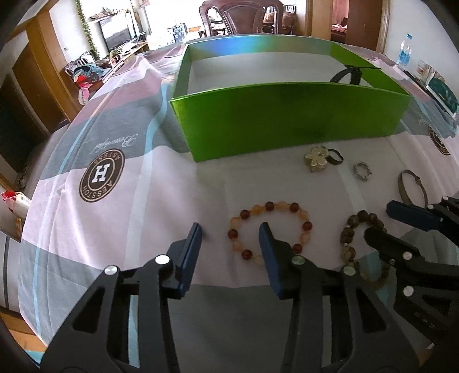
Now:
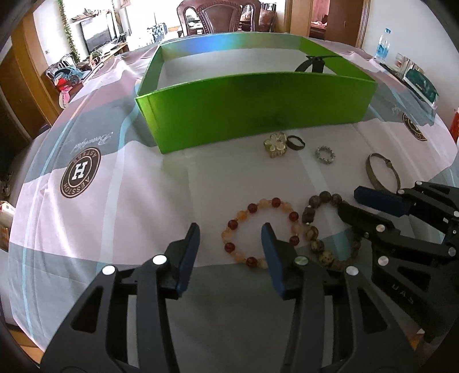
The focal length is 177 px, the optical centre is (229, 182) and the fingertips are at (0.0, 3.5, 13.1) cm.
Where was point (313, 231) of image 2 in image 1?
[351, 252]
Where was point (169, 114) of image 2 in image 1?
[205, 119]
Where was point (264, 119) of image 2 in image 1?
[302, 130]
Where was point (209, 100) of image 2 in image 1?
[247, 107]
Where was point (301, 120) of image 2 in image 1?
[338, 132]
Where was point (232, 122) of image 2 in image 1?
[270, 131]
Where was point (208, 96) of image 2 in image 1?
[246, 103]
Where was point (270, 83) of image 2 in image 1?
[309, 93]
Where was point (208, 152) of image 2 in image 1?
[246, 163]
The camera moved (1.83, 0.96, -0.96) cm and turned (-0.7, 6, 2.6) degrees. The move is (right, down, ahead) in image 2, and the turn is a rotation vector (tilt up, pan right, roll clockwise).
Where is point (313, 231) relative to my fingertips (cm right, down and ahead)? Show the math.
Same point in image 1: (351, 252)
Lens distortion: too large to triangulate
Depth ~ 12.2 cm
Right of the camera ~ 6.4 cm
Down from the camera ~ 3.8 cm
Offset = (right, down, depth) - fingertips = (6.4, 3.8, 12.2) - (0.0, 3.5, 13.1) = (6.4, 0.3, -0.9) cm
Would closing now pinch that exact spot? no
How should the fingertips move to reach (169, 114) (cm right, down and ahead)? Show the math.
Same point in image 1: (205, 119)
Lens distortion: too large to triangulate
Depth ~ 13.6 cm
Right of the camera ~ -5.1 cm
Down from the camera ~ -5.8 cm
Offset = (right, down, depth) - fingertips = (-5.1, -5.8, 13.6) - (0.0, 3.5, 13.1) = (-5.1, -9.3, 0.5) cm
Would closing now pinch that exact spot? no
